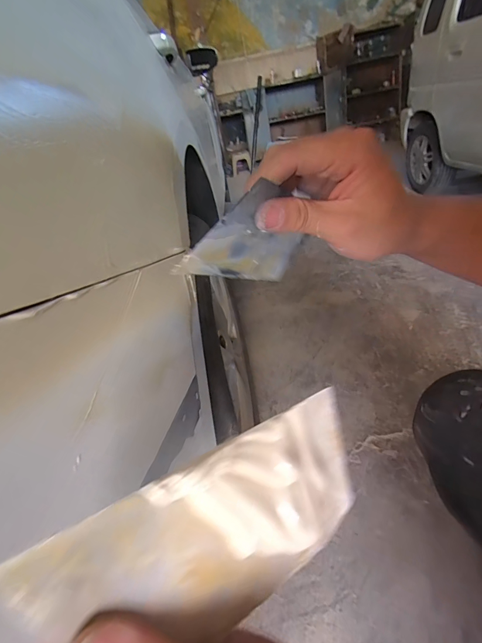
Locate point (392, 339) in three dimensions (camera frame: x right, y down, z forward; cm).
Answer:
(55.5, 5.8, 124.3)

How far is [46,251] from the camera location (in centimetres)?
54.7

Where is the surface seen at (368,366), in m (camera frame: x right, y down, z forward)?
(0.447, 0.152, 1.195)

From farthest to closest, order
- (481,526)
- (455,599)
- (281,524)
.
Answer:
(455,599) > (481,526) > (281,524)

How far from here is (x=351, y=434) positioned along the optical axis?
946mm

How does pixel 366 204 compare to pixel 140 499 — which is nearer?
pixel 140 499

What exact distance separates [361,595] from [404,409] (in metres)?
0.518

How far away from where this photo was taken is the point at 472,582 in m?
0.621

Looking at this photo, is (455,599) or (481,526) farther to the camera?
(455,599)

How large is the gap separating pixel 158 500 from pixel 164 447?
0.532ft

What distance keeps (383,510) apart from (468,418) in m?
0.453

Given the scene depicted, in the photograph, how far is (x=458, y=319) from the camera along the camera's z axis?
4.076 feet

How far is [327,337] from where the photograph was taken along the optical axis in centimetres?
130.0

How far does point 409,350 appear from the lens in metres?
1.194

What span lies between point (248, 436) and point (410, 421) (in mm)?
976

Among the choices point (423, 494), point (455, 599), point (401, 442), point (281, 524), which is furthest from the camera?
point (401, 442)

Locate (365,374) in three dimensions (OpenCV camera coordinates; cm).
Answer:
(42.3, 17.3, 115.9)

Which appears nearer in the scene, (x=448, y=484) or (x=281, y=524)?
(x=281, y=524)

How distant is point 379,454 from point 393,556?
232mm

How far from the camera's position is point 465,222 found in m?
0.289

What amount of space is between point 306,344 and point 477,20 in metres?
2.027

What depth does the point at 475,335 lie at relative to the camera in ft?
3.874

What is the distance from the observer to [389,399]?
40.94 inches
